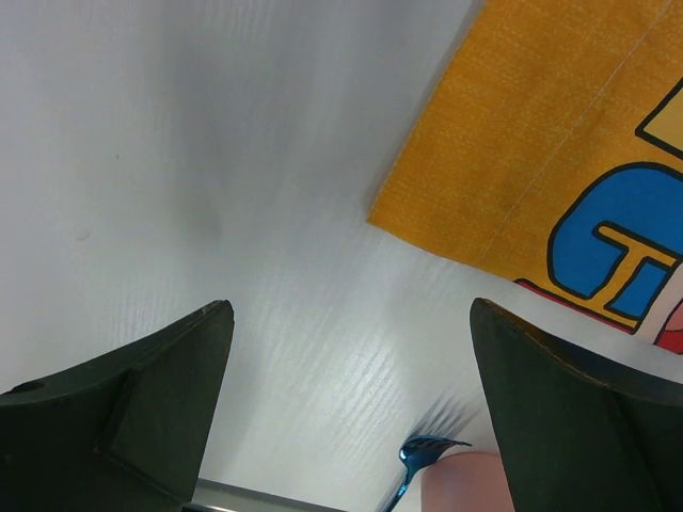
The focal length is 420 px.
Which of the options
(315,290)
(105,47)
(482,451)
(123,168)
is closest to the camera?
(105,47)

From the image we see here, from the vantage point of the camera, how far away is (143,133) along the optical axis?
14.7 centimetres

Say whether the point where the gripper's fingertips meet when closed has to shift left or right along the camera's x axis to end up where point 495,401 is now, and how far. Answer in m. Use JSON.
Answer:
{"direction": "right", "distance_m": 0.043}

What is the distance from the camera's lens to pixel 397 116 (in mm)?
141

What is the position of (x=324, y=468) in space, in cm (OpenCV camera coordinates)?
(-1.4, 13.1, 25.5)

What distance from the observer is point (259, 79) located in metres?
0.14

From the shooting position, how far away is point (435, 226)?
16.1 cm

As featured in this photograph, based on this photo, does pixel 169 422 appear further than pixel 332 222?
No

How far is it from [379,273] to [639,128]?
0.11 m

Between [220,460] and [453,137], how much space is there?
0.23m

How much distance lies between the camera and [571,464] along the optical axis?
80mm

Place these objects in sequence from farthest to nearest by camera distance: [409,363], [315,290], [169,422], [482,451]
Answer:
[482,451]
[409,363]
[315,290]
[169,422]

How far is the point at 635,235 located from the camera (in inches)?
6.33

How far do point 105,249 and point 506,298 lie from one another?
0.563 ft

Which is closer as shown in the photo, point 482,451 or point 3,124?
point 3,124

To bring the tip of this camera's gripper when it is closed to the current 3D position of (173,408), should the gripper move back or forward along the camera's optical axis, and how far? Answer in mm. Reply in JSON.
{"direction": "back", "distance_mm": 48}

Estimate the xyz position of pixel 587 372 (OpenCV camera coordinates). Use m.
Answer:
(0.047, 0.023, 0.081)

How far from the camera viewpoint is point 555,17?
12.2cm

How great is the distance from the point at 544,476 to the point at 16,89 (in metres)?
0.20

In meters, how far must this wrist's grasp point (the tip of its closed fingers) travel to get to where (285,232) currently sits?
0.04

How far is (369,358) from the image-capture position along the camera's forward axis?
0.664 ft

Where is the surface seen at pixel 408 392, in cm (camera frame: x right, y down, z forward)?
(3.2, 7.0, 21.4)

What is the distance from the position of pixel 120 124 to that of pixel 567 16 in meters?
0.15

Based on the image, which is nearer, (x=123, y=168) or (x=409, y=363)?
(x=123, y=168)

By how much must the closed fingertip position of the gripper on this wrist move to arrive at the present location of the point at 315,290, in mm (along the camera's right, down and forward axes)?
(-15, -4, 32)

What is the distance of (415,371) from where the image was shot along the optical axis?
8.12 inches

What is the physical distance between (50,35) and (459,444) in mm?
260
